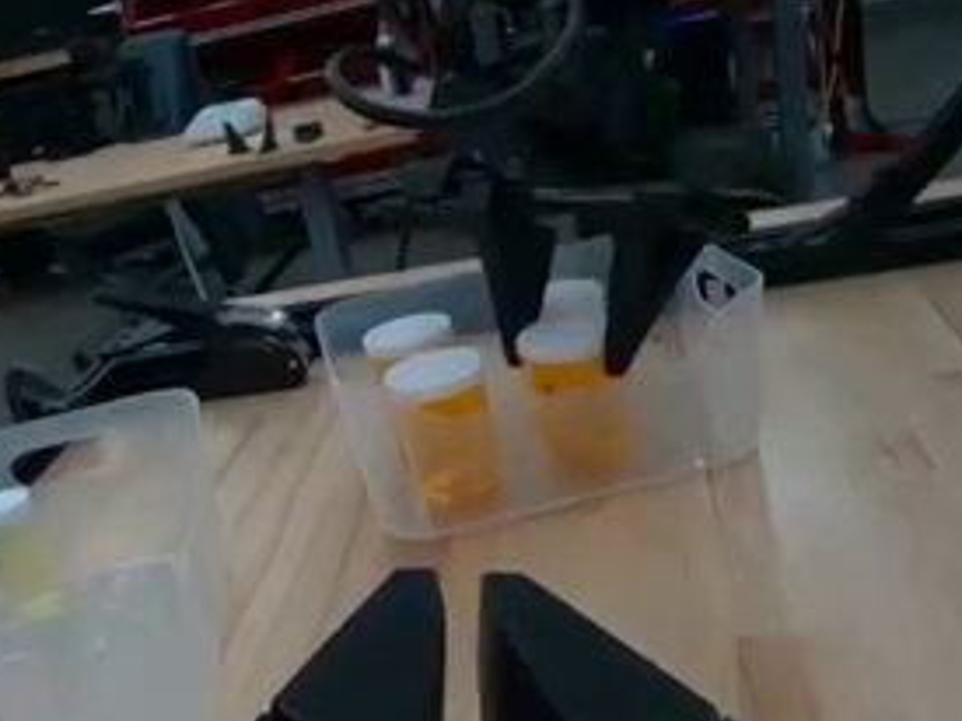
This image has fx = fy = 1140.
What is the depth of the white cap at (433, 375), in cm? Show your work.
Physical span ≈ 4.4 cm
Edges: (386, 388), (481, 364)
Span in the image = √((481 - 386)² + (388 - 364)²) = 98 px
Distance = focal length × physical span / span in the image = 1140 × 4.4 / 98 = 51.2 cm
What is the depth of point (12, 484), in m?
0.557
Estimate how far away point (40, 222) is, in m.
2.370
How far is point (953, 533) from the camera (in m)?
0.441
